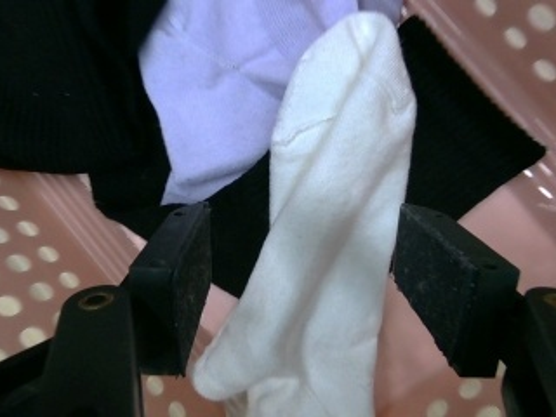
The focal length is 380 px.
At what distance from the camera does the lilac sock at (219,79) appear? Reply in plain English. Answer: The depth of the lilac sock at (219,79) is 15.1 centimeters.
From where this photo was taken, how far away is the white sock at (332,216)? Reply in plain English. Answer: The distance from the camera to the white sock at (332,216) is 13.1 centimeters.
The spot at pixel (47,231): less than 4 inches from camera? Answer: No.
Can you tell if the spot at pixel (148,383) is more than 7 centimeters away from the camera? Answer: Yes.
